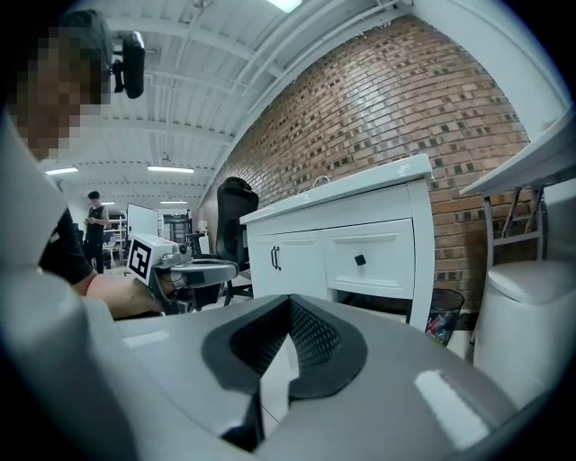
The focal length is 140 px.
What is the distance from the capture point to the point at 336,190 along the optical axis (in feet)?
1.302

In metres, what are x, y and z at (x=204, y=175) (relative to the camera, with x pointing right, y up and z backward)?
(-2.610, 1.670, -3.630)

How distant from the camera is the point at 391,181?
0.285 metres

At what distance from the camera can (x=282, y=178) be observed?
1348 millimetres

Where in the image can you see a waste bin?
[445,310]

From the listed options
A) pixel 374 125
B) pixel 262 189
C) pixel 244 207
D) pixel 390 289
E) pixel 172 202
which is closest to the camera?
pixel 390 289

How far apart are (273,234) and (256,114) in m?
2.109

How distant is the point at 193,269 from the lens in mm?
178

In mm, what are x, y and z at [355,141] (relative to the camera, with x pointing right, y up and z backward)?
(442, 588, -766)

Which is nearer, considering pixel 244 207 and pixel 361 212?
pixel 361 212

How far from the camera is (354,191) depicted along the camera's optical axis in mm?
366

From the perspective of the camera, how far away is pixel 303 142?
3.593 ft

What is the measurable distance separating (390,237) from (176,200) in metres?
5.774

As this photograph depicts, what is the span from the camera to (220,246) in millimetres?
991

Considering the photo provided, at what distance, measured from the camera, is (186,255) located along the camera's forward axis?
227 mm

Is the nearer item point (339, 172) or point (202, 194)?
point (339, 172)

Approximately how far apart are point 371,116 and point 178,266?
1.162 metres

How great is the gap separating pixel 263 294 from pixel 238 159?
2.350 metres
